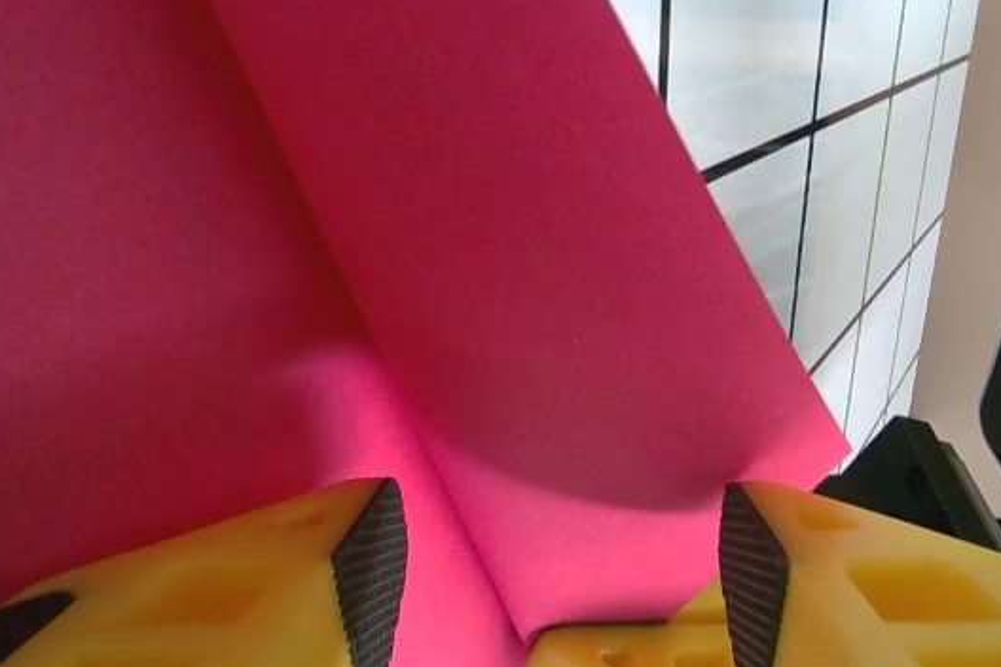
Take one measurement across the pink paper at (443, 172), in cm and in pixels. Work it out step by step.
True size ≈ 4.1 cm
Edges: (325, 233), (641, 72)
Apparent size = √((641 - 325)² + (233 - 72)²) = 355 px
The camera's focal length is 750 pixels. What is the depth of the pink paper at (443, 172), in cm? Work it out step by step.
Depth = focal length · true size / apparent size = 750 · 4.1 / 355 = 8.7 cm
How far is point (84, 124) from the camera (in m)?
0.066
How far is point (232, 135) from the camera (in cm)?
7.8
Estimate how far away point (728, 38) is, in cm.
17.3
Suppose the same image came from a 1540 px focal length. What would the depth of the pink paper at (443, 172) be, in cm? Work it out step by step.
Depth = focal length · true size / apparent size = 1540 · 4.1 / 355 = 17.8 cm
